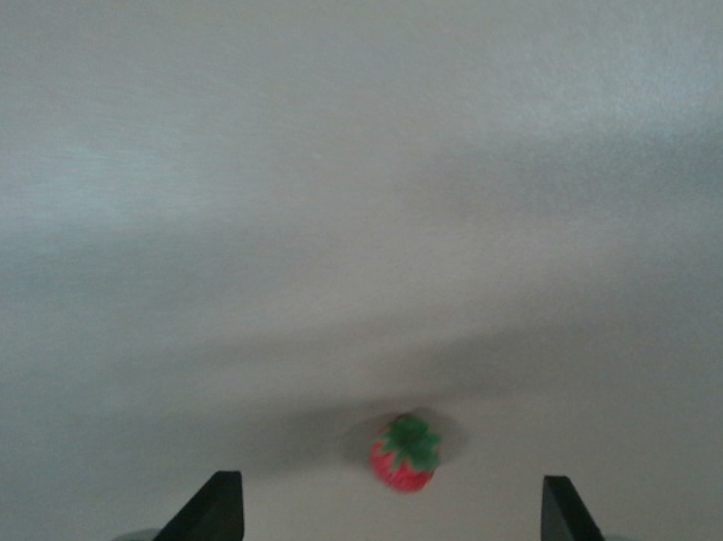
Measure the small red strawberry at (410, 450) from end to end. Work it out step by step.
Real span ≈ 3.0 cm
Edges: (381, 479), (429, 432)
Span in pixels = √((429 − 381)² + (479 − 432)²) = 67 px
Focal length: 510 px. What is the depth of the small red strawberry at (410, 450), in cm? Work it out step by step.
Depth = focal length × real span / span in pixels = 510 × 3.0 / 67 = 22.8 cm
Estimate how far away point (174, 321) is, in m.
0.225
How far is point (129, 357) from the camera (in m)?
0.228
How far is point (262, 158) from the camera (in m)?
0.210
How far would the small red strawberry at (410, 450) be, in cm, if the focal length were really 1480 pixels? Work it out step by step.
Depth = focal length × real span / span in pixels = 1480 × 3.0 / 67 = 66.3 cm
